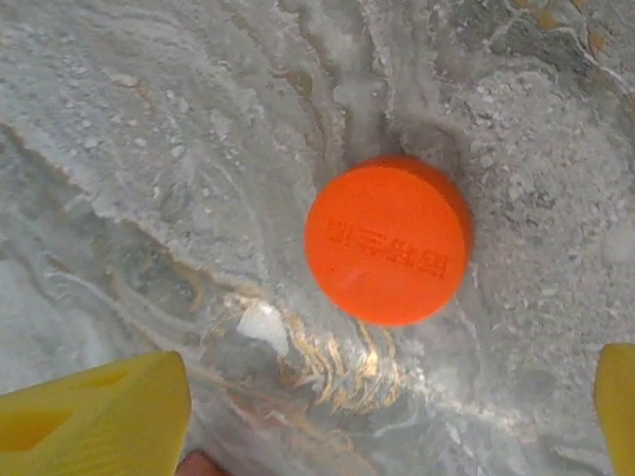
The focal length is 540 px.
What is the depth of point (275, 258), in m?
0.193
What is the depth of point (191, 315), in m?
0.208
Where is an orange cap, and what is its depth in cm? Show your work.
Pixel: (388, 233)
Endpoints: (319, 283), (463, 201)
Size in pixels = sqrt((463 - 319)^2 + (283 - 201)^2) = 166 px
Real size: about 5.2 cm
Depth = focal length * real size / size in pixels = 540 * 5.2 / 166 = 16.9 cm
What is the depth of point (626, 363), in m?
0.083
